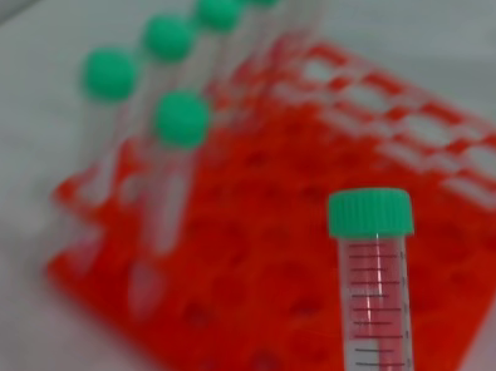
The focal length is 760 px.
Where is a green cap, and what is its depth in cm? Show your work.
Position in the image: (181, 123)
Edges: (155, 120), (210, 120)
Size in the image = 210 - 155 = 55 px
Actual size ≈ 1.9 cm
Depth = focal length * actual size / size in the image = 760 * 1.9 / 55 = 26.3 cm
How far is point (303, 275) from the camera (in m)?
0.324
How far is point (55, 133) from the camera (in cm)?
39.6
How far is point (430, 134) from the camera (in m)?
0.435
